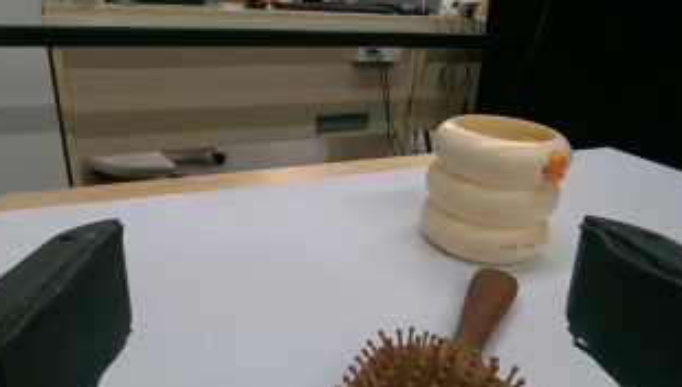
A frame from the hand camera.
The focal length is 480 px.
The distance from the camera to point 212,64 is 1.426 meters.
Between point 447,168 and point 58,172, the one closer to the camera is point 447,168.
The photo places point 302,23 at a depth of 1.472 meters.
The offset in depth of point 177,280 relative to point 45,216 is -0.064 meters.
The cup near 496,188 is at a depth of 0.360 meters.
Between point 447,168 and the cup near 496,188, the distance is 0.039 meters.
